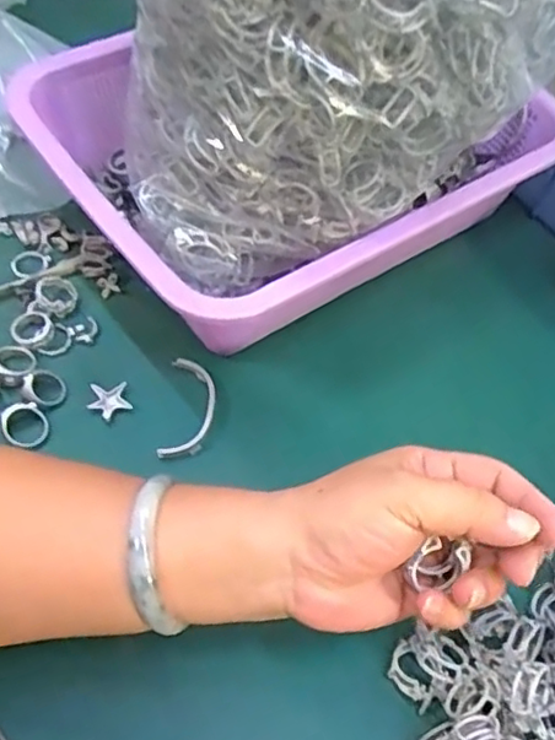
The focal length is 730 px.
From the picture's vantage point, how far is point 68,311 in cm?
44.7

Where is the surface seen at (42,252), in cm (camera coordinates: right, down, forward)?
(-14.4, -7.0, 47.0)

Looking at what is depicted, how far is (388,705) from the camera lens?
329 mm

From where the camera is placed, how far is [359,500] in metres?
0.273

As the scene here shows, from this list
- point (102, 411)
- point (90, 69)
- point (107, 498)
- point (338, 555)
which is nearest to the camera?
point (338, 555)

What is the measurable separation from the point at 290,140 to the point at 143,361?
153mm

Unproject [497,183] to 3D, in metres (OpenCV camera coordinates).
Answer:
(0.131, -0.107, 0.436)

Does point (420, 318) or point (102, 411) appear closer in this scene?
point (102, 411)

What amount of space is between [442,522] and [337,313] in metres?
0.217

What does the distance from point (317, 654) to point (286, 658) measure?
0.049ft

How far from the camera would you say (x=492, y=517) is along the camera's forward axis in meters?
0.268

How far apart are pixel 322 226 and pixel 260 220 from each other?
3.2 centimetres

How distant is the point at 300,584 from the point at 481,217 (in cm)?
33.4

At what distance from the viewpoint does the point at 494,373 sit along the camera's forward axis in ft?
1.509

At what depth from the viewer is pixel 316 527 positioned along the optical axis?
277mm

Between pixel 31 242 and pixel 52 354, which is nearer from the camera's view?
pixel 52 354

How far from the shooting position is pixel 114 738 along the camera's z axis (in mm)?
317

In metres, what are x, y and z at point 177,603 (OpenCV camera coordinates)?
(-0.040, 0.096, 0.290)

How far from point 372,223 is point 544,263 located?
0.581ft

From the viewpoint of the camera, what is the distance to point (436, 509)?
0.268m

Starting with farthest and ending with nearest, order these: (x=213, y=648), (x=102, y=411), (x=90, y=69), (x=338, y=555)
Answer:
(x=90, y=69) > (x=102, y=411) > (x=213, y=648) > (x=338, y=555)

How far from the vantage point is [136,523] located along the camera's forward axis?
0.292 meters

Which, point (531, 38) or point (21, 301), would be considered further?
point (21, 301)
